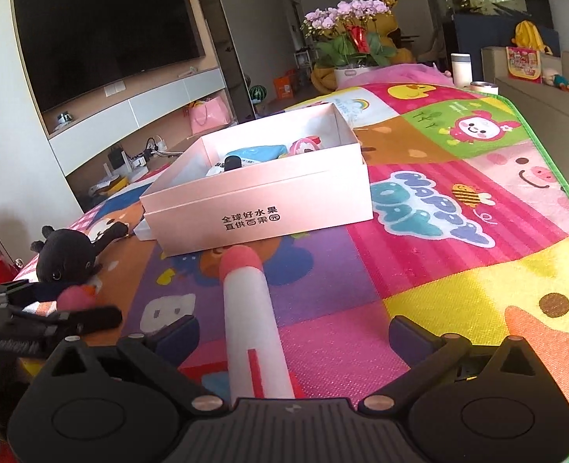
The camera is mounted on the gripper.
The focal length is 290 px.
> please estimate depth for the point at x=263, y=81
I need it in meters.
about 3.729 m
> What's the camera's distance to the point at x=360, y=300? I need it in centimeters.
about 17.7 cm
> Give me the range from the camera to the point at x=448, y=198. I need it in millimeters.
about 259 mm
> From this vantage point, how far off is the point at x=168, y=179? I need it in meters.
about 0.300 m
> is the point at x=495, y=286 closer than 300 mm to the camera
yes
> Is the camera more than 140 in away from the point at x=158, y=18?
no
